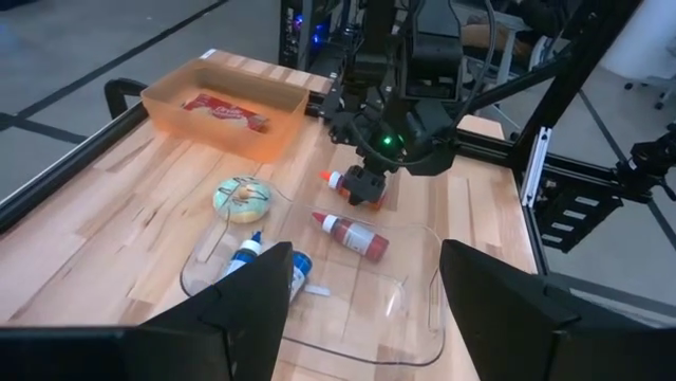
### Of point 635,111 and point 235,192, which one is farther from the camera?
Depth comparison of point 235,192 and point 635,111: the farther is point 635,111.

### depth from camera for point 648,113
The depth at point 648,113 is 349.0 cm.

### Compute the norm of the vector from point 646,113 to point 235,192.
The actual distance between point 646,113 and point 235,192 is close to 453.0 cm.

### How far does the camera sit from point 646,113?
Point 646,113 sits 348.4 cm from the camera.

